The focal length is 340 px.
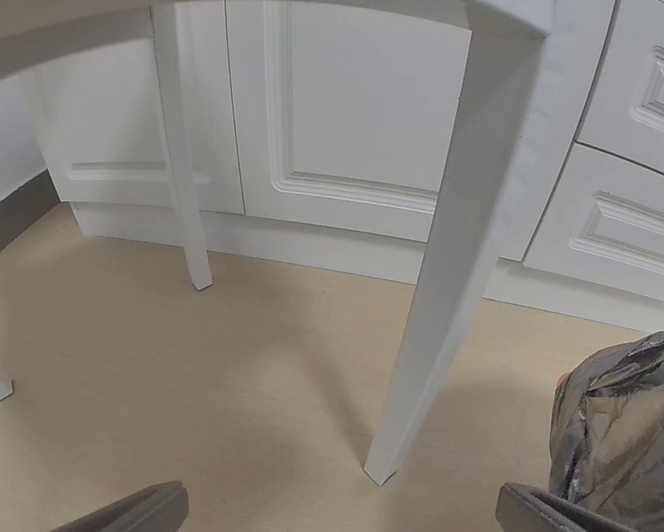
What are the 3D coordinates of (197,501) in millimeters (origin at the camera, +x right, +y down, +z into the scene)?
(-131, 218, 264)

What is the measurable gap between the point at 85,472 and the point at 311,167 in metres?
0.44

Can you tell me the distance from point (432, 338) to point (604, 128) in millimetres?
358

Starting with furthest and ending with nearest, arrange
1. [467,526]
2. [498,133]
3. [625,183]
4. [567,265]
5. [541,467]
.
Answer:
[567,265] → [625,183] → [541,467] → [467,526] → [498,133]

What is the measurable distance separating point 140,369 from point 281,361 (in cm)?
18.1

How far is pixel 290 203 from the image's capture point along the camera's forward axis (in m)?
0.48

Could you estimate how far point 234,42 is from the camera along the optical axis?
36.1cm

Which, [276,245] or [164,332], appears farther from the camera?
[276,245]

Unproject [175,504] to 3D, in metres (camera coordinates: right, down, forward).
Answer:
(-0.045, 0.066, 0.077)

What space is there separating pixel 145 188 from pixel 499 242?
0.54 m

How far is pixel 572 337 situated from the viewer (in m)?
0.45

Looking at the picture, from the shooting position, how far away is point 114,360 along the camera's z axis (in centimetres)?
38.9

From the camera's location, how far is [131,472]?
0.28m

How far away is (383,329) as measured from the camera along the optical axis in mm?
452

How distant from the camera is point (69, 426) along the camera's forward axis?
0.31 meters

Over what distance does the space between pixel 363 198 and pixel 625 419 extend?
38.0cm

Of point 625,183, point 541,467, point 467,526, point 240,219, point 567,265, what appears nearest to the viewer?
point 467,526

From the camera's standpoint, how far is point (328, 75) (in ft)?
1.20

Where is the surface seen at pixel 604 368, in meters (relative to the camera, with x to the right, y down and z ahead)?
(0.159, 0.054, 0.159)

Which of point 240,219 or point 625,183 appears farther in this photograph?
point 240,219

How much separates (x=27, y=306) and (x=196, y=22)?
50.3 centimetres

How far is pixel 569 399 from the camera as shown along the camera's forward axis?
0.525 ft

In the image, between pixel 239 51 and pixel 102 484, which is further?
pixel 239 51
